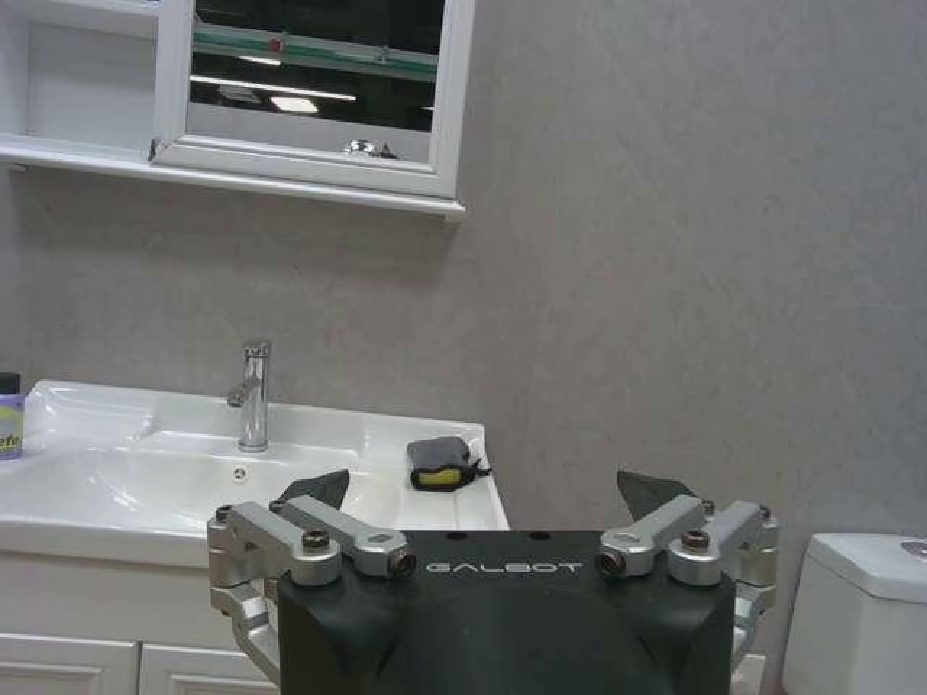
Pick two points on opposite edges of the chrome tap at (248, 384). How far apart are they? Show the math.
Physical span ≈ 19.4 cm
Endpoints: (246, 452), (250, 341)
Apparent span = √((250 − 246)² + (452 − 341)²) = 111 px
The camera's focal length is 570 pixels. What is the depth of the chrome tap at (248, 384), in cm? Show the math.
Distance = focal length × physical span / apparent span = 570 × 19.4 / 111 = 99.6 cm
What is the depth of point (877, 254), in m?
1.048
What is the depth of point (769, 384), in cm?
107.0
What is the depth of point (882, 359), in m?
1.073
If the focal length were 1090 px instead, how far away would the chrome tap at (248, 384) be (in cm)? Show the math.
Distance = focal length × physical span / apparent span = 1090 × 19.4 / 111 = 190.5 cm
